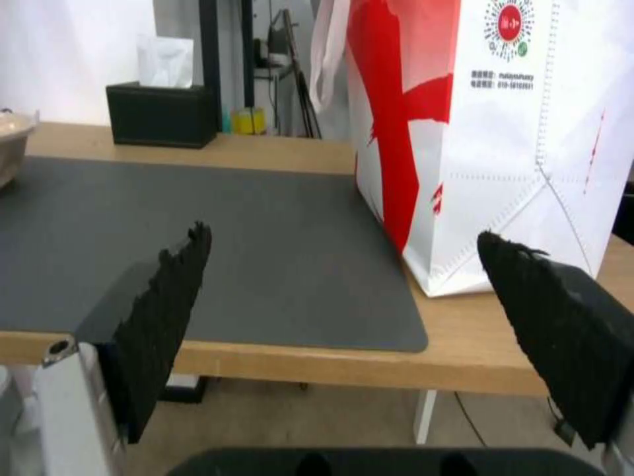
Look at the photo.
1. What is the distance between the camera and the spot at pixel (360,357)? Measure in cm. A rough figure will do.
approximately 27 centimeters
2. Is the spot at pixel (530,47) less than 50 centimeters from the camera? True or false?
true
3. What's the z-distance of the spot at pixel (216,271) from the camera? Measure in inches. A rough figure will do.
approximately 14 inches
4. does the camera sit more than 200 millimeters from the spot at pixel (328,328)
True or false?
true
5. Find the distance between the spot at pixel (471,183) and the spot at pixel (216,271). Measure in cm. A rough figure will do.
approximately 28 centimeters
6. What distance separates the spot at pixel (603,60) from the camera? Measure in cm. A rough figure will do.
approximately 27 centimeters
